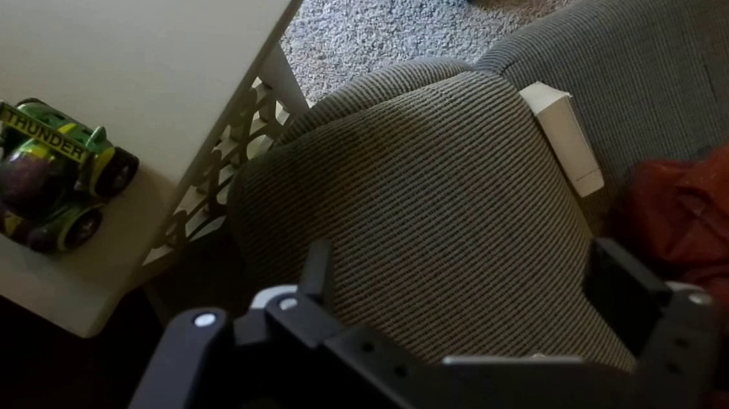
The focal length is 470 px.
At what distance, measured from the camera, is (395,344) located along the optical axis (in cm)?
9.3

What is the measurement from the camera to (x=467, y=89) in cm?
42.9

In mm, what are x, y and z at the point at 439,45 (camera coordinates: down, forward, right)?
(-354, 1037, 166)

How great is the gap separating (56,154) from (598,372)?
259 millimetres

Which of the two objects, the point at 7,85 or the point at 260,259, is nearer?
the point at 7,85

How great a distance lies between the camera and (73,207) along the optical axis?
0.853 ft

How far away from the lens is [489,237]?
0.382 m

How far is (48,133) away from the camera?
24.0 cm

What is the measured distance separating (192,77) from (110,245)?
11.6cm

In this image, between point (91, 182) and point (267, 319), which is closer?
point (267, 319)

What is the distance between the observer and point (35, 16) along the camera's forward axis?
0.943 feet

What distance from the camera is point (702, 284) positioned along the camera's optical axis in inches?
23.67

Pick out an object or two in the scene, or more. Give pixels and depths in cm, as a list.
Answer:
- car (50, 177): 24.3 cm

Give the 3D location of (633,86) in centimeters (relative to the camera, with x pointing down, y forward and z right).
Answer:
(-16.1, 63.2, 36.6)

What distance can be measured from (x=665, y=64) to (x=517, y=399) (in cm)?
70.2

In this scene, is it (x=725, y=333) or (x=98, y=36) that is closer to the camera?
(x=725, y=333)

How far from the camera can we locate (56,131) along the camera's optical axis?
0.240 metres

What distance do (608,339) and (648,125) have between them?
374 millimetres
